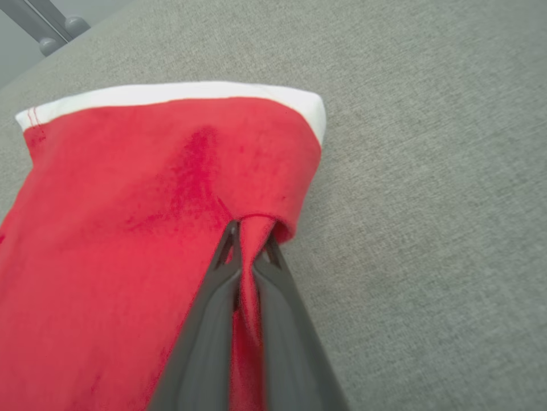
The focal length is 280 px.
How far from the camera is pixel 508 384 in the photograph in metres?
0.112

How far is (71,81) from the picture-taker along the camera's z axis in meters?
0.201

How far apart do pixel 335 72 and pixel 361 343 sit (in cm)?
14.1

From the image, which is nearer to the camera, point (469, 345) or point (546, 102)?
point (469, 345)

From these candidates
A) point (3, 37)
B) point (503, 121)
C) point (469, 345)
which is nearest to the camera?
point (469, 345)

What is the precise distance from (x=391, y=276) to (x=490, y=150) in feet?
0.247

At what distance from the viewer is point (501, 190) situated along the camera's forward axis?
134 millimetres

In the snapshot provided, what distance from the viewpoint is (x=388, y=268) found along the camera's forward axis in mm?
130

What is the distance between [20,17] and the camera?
39.6cm

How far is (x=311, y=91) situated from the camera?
0.536 feet

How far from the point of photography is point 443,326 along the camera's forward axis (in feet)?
0.396

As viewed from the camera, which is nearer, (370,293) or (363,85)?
(370,293)

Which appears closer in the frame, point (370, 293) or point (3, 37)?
point (370, 293)

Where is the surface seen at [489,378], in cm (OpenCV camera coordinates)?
(8.2, 6.6, 11.3)

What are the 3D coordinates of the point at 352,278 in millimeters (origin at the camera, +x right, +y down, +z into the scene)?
(35, 32, 130)

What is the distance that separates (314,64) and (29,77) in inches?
9.70

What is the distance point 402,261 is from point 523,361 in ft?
0.179

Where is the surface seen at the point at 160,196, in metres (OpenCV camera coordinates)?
(-0.060, -0.005, 0.144)

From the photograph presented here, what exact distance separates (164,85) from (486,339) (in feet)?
0.664

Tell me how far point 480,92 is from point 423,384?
138mm

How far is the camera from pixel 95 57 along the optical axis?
20.5cm

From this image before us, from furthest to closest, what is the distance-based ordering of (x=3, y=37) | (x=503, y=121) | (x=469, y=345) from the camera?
(x=3, y=37)
(x=503, y=121)
(x=469, y=345)

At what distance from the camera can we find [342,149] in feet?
0.490
